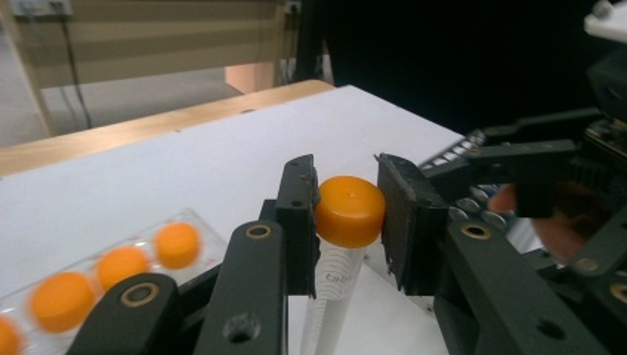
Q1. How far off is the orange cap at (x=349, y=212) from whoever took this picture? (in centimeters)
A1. 9.5 cm

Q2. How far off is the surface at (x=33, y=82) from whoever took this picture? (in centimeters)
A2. 125.1 cm

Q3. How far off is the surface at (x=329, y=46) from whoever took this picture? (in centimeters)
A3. 157.4 cm

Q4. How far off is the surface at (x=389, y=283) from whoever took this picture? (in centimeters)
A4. 29.6 cm

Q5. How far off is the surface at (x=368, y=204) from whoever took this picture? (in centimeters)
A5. 9.9 cm

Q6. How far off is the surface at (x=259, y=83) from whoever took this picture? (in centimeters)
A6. 191.2 cm

